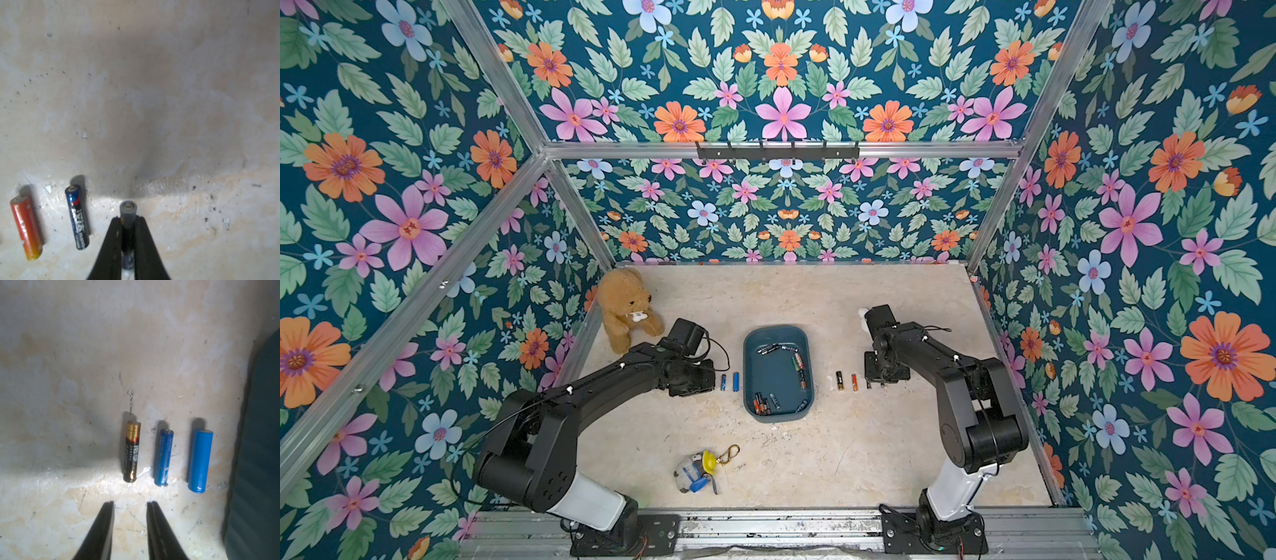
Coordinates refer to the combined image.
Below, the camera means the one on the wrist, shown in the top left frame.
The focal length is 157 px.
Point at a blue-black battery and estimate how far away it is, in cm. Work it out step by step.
Location: (77, 217)
Endpoints: (72, 184), (81, 249)
Size in pixels = √((81 − 72)² + (249 − 184)²) = 66 px
True size ≈ 4.4 cm
Depth = focal length × true size ÷ size in pixels = 157 × 4.4 ÷ 66 = 10.5 cm
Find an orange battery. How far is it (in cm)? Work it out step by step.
Location: (25, 227)
Endpoints: (18, 195), (37, 258)
Size in pixels = √((37 − 18)² + (258 − 195)²) = 66 px
True size ≈ 4.4 cm
Depth = focal length × true size ÷ size in pixels = 157 × 4.4 ÷ 66 = 10.5 cm
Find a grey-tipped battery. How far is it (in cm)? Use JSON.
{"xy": [127, 209], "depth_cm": 8.3}
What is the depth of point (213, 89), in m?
0.10
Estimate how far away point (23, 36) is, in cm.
8.6
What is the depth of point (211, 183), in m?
0.11
